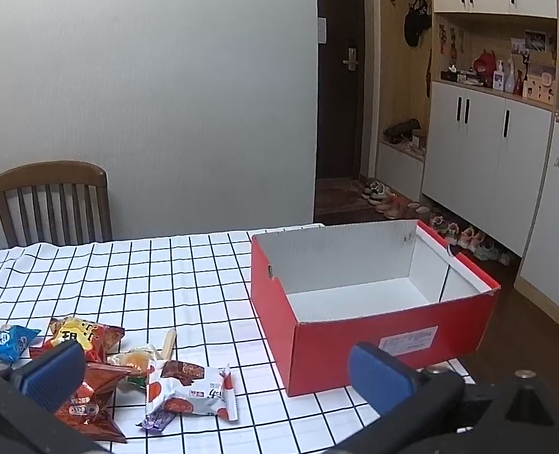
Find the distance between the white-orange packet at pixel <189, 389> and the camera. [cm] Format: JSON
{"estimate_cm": 39.0}
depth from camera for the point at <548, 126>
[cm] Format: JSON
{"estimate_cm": 164.2}
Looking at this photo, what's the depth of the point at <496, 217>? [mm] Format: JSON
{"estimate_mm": 2088}
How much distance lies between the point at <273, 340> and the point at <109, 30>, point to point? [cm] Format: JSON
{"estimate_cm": 113.7}
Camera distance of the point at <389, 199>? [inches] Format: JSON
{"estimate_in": 115.2}
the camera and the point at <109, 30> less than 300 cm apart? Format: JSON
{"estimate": true}
